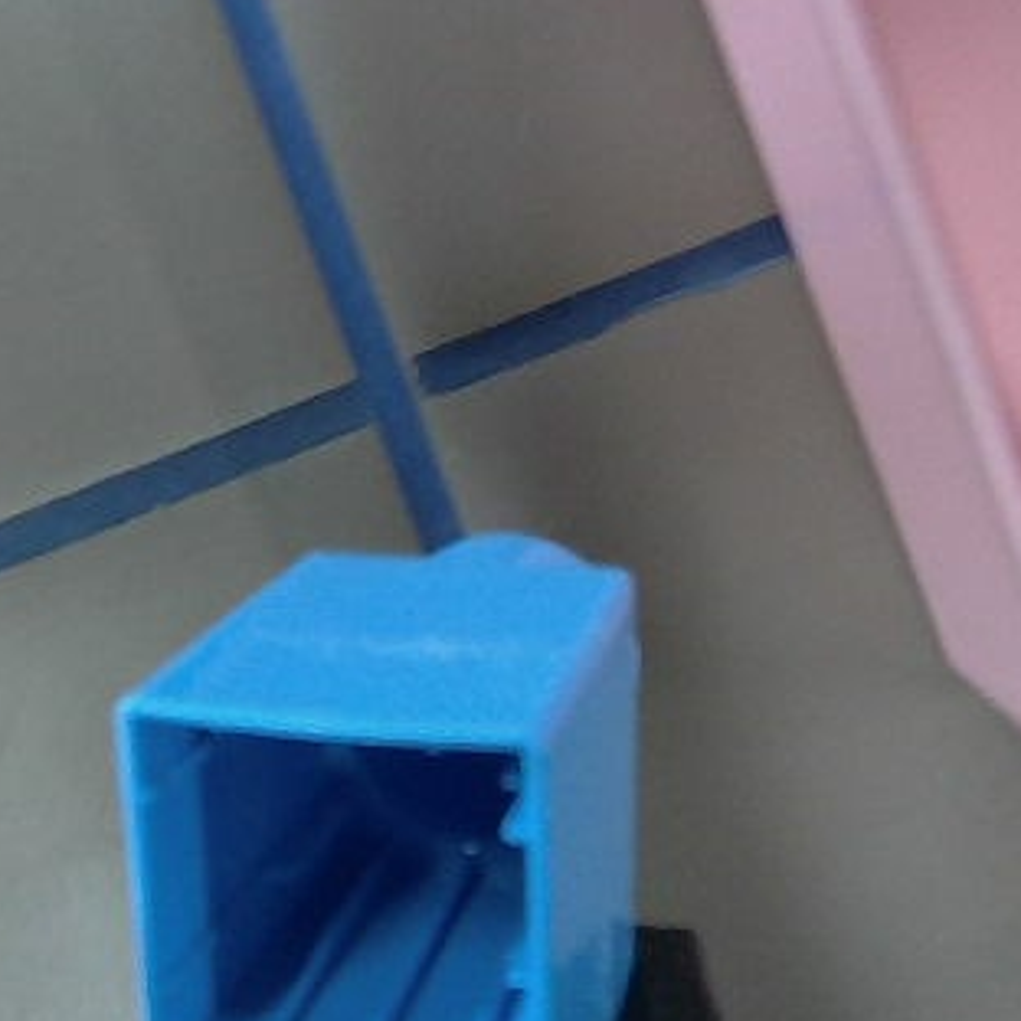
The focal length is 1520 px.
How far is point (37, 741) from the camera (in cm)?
33.6
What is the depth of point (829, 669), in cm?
33.9
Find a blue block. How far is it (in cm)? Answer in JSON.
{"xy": [381, 770], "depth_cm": 16.3}
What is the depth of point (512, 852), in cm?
16.2
